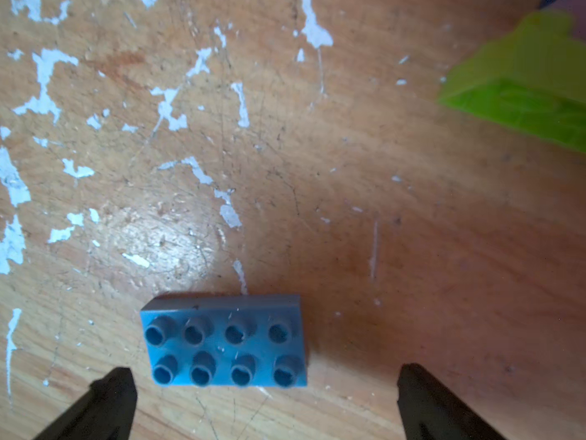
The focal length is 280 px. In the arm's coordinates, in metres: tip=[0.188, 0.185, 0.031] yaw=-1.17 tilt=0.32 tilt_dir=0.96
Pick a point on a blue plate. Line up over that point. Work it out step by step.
Blue plate: pixel (225, 345)
Going straight down, the gripper lands at: (272, 360)
Error right in the image ≈ -0.019 m
Error up in the image ≈ 0.002 m
Image right, in the arm's axes = (cos(yaw), sin(yaw)) = (cos(-1.17), sin(-1.17)) = (0.390, -0.921)
Image up, in the arm's axes = (-sin(yaw), cos(yaw)) = (0.921, 0.390)
Move = error right × image right + error up × image up = -0.019 × (0.390, -0.921) + 0.002 × (0.921, 0.390) = (-0.006, 0.018) m
Target = tip + move = (0.188, 0.185) + (-0.006, 0.018) = (0.182, 0.203) m
Length of the move = √((-0.006)² + 0.018²) = 0.019 m
Lined up to begin with (within 0.02 m)? 0.019 < 0.02, so yes
